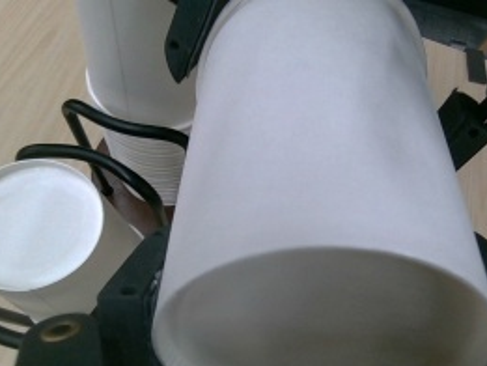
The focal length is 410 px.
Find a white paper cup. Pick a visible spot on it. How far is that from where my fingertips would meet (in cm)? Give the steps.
Where the fingertips would meet: at (305, 251), depth ≈ 11.4 cm
White paper cup: at (43, 239), depth ≈ 15.7 cm
Forward = object depth - fingertip depth = 15.7 - 11.4 = 4.3 cm
Right of the fingertips ≈ -9.8 cm
Down from the fingertips ≈ -0.1 cm
Distance = sqrt(forward^2 + right^2 + down^2) = sqrt(4.3^2 + (-9.8)^2 + (-0.1)^2) = 10.7 cm
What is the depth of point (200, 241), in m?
0.063
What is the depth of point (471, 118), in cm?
11.9
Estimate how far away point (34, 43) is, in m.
0.350
